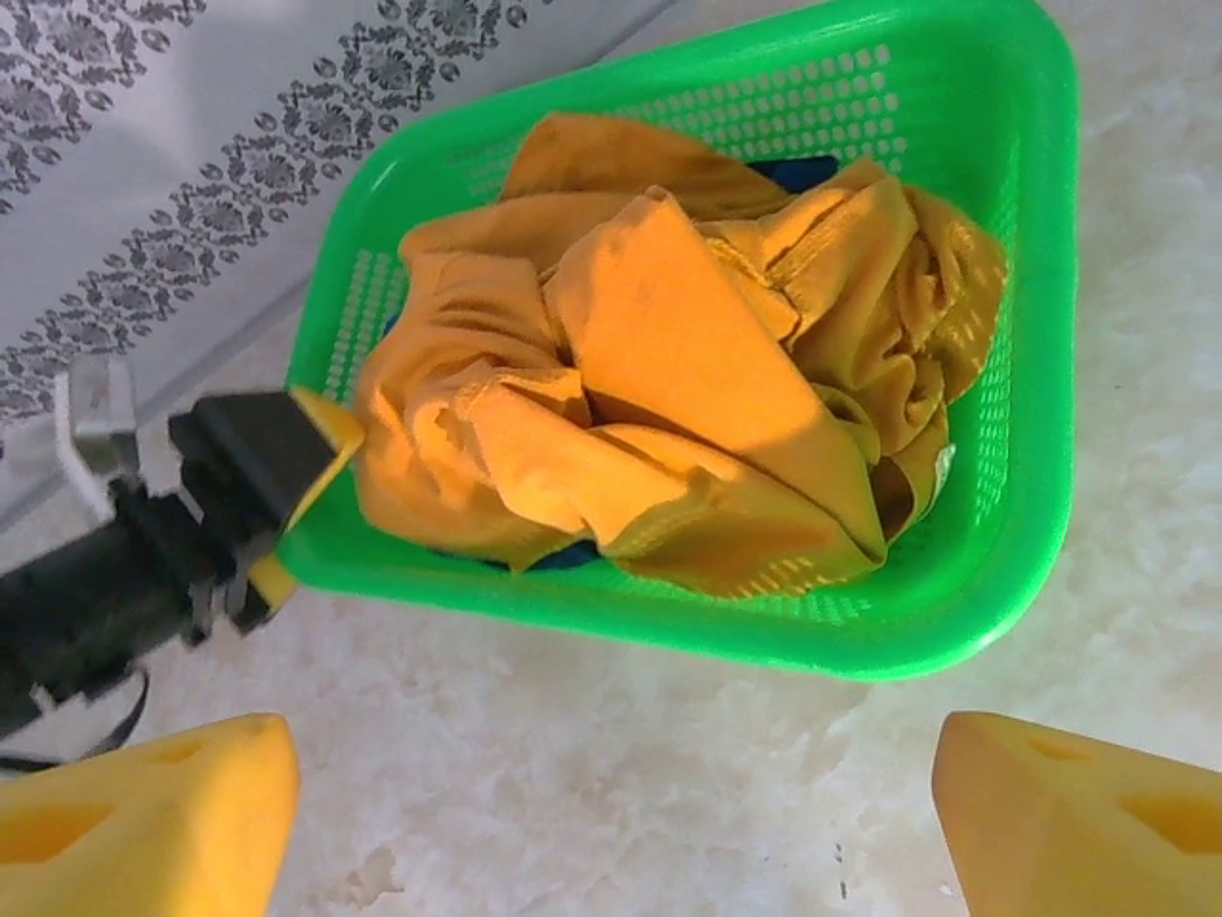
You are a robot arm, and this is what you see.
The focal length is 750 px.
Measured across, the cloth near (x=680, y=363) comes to 220 mm.
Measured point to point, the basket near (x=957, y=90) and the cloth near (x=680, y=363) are 160 mm apart.
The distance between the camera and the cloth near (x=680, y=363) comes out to 256 mm.
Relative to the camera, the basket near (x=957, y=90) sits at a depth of 288 mm.
